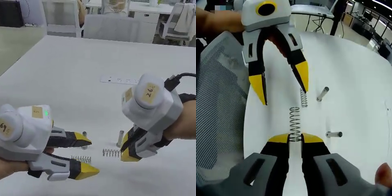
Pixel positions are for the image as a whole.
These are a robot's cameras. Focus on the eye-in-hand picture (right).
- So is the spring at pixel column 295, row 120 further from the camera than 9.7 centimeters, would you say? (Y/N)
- Y
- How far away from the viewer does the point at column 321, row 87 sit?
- 24.6 centimeters
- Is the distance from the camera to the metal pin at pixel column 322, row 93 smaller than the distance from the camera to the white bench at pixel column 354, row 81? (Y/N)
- Y
